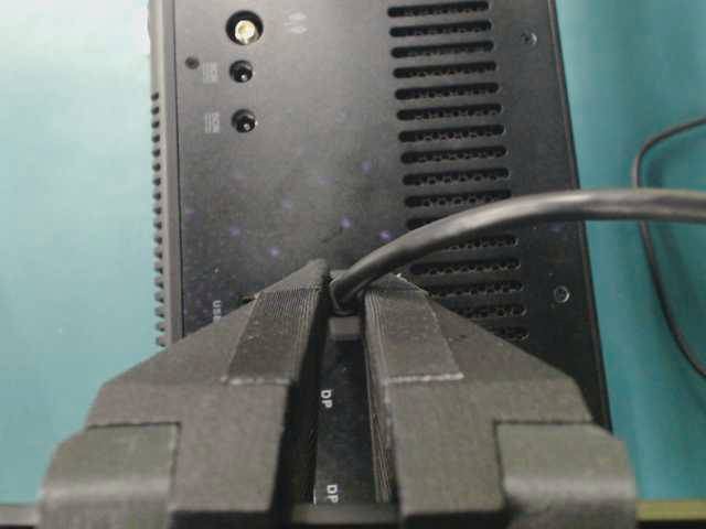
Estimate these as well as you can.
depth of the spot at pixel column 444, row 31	0.205 meters
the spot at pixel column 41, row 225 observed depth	0.384 meters
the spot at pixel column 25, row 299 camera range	0.380 meters
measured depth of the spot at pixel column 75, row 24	0.396 meters
